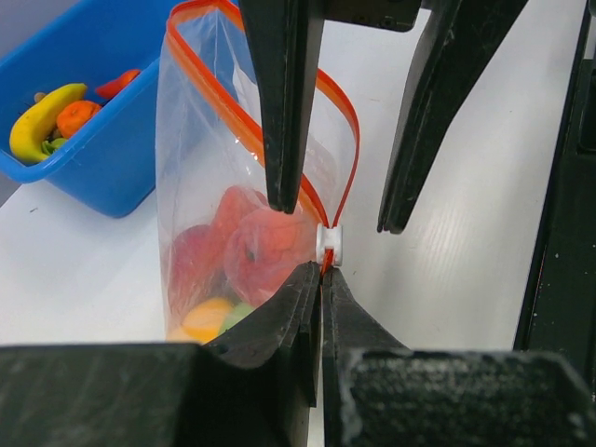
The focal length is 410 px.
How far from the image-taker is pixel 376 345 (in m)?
0.077

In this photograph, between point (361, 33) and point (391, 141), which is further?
point (361, 33)

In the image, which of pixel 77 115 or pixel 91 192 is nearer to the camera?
pixel 91 192

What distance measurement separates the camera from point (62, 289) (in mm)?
493

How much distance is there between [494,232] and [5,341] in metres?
0.533

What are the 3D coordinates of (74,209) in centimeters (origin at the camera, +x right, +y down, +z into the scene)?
(-29.9, -1.9, 57.1)

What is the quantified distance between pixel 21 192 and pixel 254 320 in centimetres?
67.6

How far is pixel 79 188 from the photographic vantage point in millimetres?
462

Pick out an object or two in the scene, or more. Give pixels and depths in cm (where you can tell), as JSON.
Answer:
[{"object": "white slider", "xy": [330, 244], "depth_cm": 14.3}, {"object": "food", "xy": [261, 256]}]

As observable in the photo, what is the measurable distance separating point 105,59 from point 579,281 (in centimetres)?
73.1

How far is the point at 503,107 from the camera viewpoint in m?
0.424

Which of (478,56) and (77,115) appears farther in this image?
(77,115)

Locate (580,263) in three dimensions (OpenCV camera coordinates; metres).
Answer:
(0.230, 0.032, 0.307)

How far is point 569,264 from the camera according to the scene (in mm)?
309

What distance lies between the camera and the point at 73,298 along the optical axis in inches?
18.83

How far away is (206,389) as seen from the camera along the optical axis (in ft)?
0.127

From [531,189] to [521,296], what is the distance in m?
0.111

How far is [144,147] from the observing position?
497 millimetres
